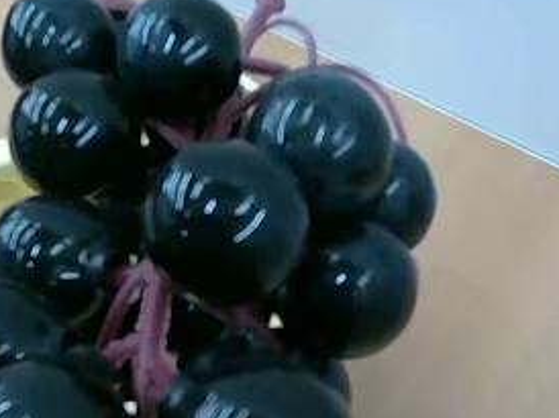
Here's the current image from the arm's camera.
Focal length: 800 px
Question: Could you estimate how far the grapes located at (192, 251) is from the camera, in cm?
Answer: 9.9

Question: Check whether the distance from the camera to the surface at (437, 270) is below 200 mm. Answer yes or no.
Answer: No.

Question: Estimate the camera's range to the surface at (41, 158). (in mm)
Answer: 116

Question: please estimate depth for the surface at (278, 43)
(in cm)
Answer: 40.4

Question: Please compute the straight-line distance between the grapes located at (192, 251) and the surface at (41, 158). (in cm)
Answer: 3.2

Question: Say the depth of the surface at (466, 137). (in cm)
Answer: 37.0

